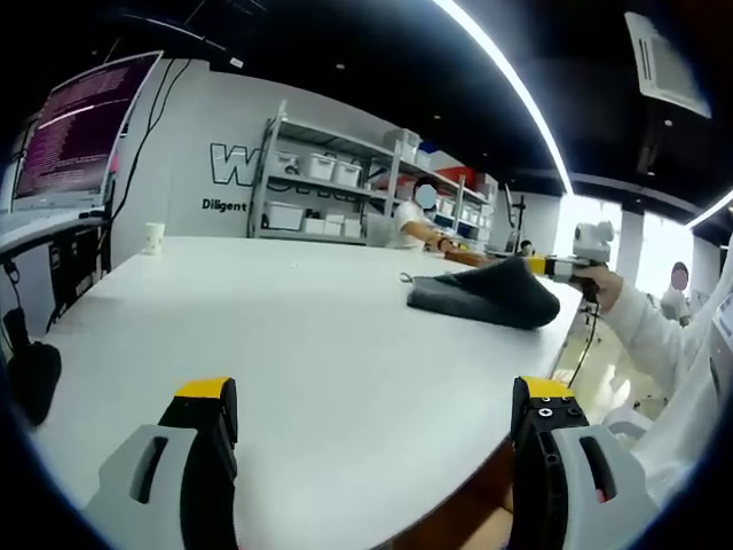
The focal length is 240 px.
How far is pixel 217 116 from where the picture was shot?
185.7 centimetres

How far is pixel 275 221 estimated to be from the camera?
237.9 centimetres

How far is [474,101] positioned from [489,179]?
238.9 centimetres

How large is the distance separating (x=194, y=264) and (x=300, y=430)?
526mm

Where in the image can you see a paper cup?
(152,237)

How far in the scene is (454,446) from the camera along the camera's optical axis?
0.14 meters

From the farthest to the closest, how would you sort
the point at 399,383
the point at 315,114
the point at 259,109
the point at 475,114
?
the point at 475,114 → the point at 315,114 → the point at 259,109 → the point at 399,383

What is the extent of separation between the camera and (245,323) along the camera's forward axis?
271mm

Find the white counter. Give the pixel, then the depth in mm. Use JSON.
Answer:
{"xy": [309, 344], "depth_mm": 258}

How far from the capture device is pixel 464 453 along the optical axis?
0.13m

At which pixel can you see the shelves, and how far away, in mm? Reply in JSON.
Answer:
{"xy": [332, 186], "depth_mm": 2388}

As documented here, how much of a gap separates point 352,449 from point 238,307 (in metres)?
0.26

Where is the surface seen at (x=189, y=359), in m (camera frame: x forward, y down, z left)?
(0.170, 0.081, 0.172)

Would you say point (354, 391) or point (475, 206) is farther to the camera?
point (475, 206)

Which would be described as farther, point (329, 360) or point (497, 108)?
point (497, 108)

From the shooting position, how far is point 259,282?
0.44 meters

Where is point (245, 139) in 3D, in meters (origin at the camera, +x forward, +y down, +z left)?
(2.156, -1.518, 1.418)

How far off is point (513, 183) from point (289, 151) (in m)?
5.43

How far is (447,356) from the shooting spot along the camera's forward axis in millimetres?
275

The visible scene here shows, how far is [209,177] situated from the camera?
2032 mm
